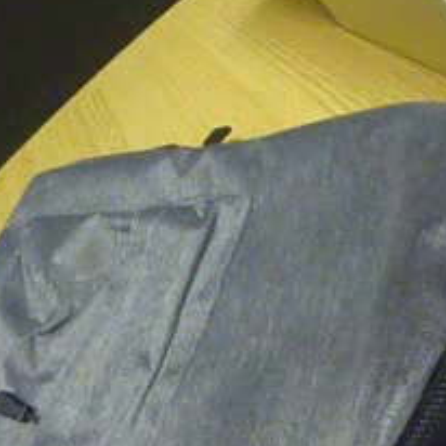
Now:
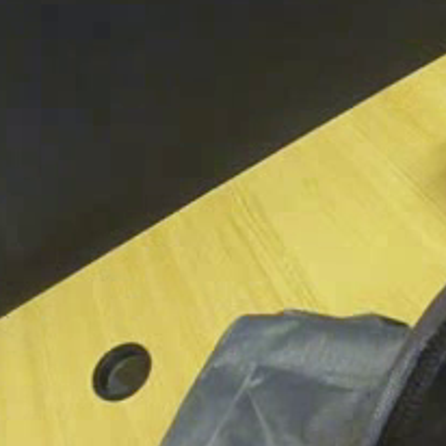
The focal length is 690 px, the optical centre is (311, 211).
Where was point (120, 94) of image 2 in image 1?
out of view
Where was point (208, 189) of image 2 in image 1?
[59, 96]
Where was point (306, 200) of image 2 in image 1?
[139, 79]
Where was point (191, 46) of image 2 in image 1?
out of view
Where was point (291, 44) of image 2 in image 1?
out of view
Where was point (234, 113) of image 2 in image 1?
[55, 12]
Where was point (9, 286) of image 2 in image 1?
out of view
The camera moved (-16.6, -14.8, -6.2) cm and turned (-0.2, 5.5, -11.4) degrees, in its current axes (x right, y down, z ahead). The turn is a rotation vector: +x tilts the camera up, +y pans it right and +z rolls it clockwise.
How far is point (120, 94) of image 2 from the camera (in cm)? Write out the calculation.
Same point in image 1: out of view, so can't triangulate
Estimated depth ≈ 52.5 cm
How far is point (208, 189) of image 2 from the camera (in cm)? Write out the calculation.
Same point in image 1: (59, 96)
Lens distortion: too large to triangulate
Estimated depth ≈ 64.0 cm
